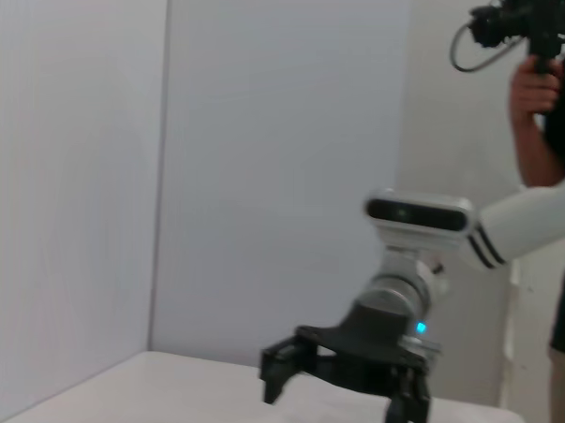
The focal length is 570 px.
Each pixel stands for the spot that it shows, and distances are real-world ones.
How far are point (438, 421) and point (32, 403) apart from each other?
48.2 centimetres

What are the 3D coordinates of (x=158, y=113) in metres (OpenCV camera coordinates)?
(-0.201, -0.159, 0.928)

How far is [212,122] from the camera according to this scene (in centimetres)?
93.3

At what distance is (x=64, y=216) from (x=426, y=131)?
777 millimetres

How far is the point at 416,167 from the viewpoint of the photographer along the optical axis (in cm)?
118.3

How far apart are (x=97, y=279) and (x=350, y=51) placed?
51.6 cm

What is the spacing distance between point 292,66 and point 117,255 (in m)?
0.402

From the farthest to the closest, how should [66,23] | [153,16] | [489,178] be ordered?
[489,178] → [153,16] → [66,23]

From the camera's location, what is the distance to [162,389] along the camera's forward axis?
775 mm

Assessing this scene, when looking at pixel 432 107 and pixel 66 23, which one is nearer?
pixel 66 23

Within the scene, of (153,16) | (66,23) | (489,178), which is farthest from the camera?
(489,178)

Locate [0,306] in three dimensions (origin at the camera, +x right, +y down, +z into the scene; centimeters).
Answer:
(-28.7, 9.7, 58.1)

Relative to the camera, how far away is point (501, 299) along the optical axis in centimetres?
133.4

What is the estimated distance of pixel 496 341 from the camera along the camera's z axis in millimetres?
1330

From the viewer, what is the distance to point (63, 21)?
663 mm

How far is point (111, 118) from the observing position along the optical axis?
78.1 cm

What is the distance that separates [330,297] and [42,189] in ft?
1.504

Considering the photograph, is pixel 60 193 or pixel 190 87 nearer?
pixel 60 193

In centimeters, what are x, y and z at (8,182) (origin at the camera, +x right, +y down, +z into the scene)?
(-27.9, -2.9, 58.3)

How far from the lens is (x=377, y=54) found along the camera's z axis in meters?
0.907

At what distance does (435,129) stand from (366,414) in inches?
25.95

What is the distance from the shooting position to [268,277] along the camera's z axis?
0.909 metres

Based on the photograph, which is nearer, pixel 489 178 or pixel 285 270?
pixel 285 270
